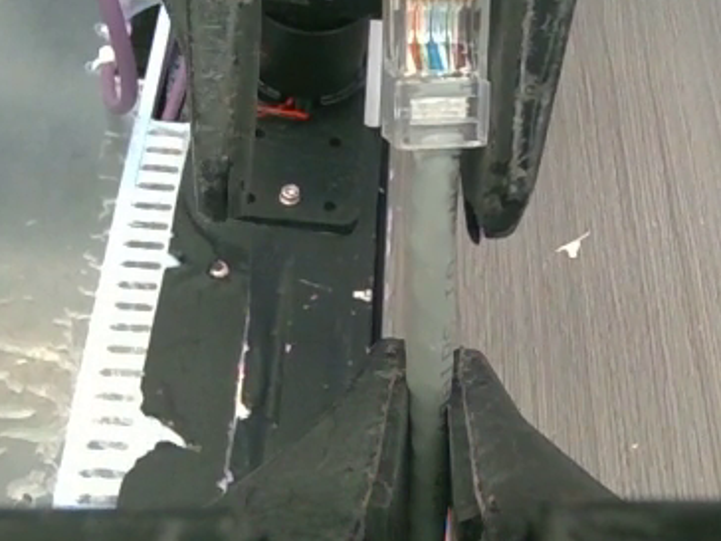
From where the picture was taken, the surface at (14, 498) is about 36.3 centimetres away.
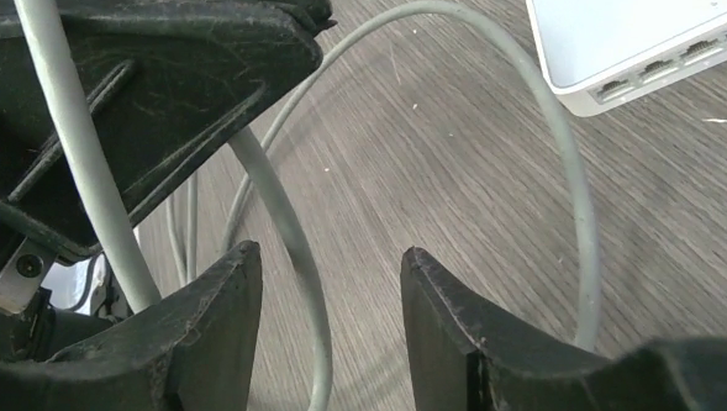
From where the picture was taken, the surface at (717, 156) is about 18.9 centimetres away.
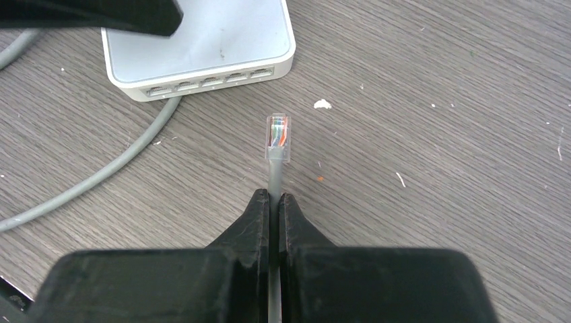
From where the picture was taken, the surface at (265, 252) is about 7.8 centimetres away.
